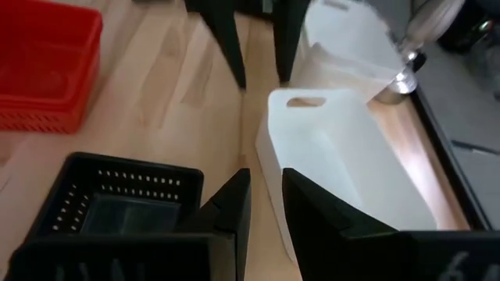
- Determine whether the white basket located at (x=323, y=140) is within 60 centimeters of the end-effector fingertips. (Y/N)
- Y
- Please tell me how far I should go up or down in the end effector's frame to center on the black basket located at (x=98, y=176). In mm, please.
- The up/down move of the end effector in its own frame that lines it up with the black basket located at (x=98, y=176) is 54 millimeters down.
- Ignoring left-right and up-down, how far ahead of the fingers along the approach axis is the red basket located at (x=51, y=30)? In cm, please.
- The forward distance from the fingertips along the tool axis to the red basket located at (x=51, y=30) is 24.3 centimeters.
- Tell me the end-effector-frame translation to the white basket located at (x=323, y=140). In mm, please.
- The TCP reaches the white basket located at (x=323, y=140) after a tool-frame translation of 100 millimeters to the right, 77 millimeters down and 257 millimeters forward.
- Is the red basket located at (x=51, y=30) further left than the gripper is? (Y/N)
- Y
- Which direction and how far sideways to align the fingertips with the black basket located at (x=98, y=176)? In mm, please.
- The side-to-side move that centers the gripper on the black basket located at (x=98, y=176) is 144 millimeters to the left.
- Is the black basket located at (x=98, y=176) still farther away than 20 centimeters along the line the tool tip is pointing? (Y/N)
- N
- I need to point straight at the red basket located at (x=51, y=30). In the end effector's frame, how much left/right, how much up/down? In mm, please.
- To line the gripper up with the red basket located at (x=51, y=30) in its own frame, it should move 253 millimeters to the left and 72 millimeters up.
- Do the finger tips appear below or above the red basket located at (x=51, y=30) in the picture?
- The finger tips appear below the red basket located at (x=51, y=30) in the picture.
